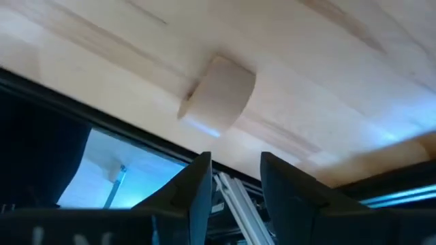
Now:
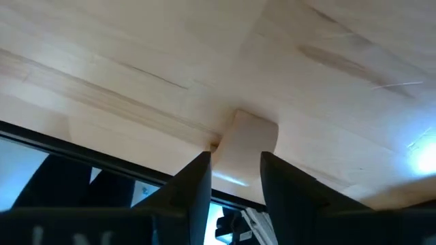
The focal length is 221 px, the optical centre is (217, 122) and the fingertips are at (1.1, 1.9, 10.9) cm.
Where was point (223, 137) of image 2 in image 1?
[199, 84]
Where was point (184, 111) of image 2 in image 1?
[163, 52]
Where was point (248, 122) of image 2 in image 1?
[226, 70]
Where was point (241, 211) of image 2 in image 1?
[214, 176]
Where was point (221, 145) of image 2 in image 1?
[195, 93]
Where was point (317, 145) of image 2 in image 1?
[291, 102]
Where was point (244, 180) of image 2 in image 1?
[215, 129]
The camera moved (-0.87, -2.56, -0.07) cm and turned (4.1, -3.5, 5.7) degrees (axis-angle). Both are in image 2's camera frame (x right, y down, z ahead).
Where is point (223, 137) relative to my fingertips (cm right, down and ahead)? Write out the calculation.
In image 1: (199, 84)
Lens distortion: small
Corrected for the turn = (199, 84) rotated by (-4.1, 3.5, -5.7) degrees = (210, 101)
Disparity in y = 101 - 137 = -36 px
Pixels from centre = 101 - 122 = -21 px
Depth = (focal length · move down - pixels from centre · move ahead) / disparity = (221 · (-2.56) - (-21) · (-0.07)) / (-36) = (-565.76 - 1.47) / (-36) = -567.23 / (-36) = 15.8 cm
Right of the camera = (x - centre x) · depth / focal length = (223 - 217) · 15.8 / 221 = 0.4 cm
Down from the camera = (y - centre y) · depth / focal length = (137 - 122) · 15.8 / 221 = 1.1 cm
Offset = (right, down, depth) - fingertips = (0.4, 1.1, 15.8) - (1.1, 1.9, 10.9) = (-0.7, -0.8, 4.9) cm
If I closed now, would that point be between the fingertips? no
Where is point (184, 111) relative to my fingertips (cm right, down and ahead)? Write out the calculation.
In image 1: (163, 52)
Lens distortion: small
Corrected for the turn = (163, 52) rotated by (-4.1, 3.5, -5.7) degrees = (172, 75)
Disparity in y = 75 - 111 = -36 px
Pixels from centre = 75 - 122 = -47 px
Depth = (focal length · move down - pixels from centre · move ahead) / disparity = (221 · (-2.56) - (-47) · (-0.07)) / (-36) = (-565.76 - 3.29) / (-36) = -569.05 / (-36) = 15.8 cm
Right of the camera = (x - centre x) · depth / focal length = (184 - 217) · 15.8 / 221 = -2.4 cm
Down from the camera = (y - centre y) · depth / focal length = (111 - 122) · 15.8 / 221 = -0.8 cm
Offset = (right, down, depth) - fingertips = (-2.4, -0.8, 15.8) - (1.1, 1.9, 10.9) = (-3.5, -2.7, 4.9) cm
If I closed now, would that point be between the fingertips? no
